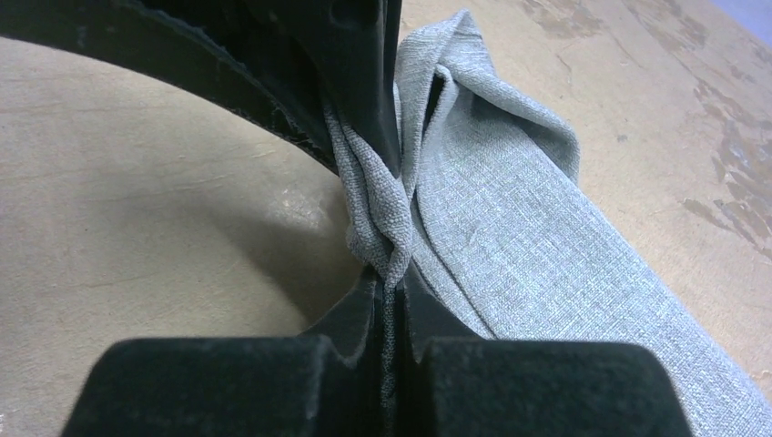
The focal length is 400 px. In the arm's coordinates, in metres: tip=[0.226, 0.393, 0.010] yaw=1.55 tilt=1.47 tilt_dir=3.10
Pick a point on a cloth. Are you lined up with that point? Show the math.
Cloth: pixel (534, 270)
Where the gripper would land if it went straight down: (383, 274)
Error right in the picture ~ 0.062 m
Error up in the picture ~ 0.005 m
Picture right, in the arm's axes = (cos(yaw), sin(yaw)) = (cos(1.55), sin(1.55)) = (0.021, 1.000)
Picture up, in the arm's axes = (-sin(yaw), cos(yaw)) = (-1.000, 0.021)
Move = error right * picture right + error up * picture up = 0.062 * (0.021, 1.000) + 0.005 * (-1.000, 0.021) = (-0.004, 0.062) m
New position = tip + move = (0.226, 0.393) + (-0.004, 0.062) = (0.222, 0.455) m
Distance to move = sqrt((-0.004)**2 + 0.062**2) = 0.062 m
Lined up (within 0.02 m)? 0.062 >= 0.02, so no
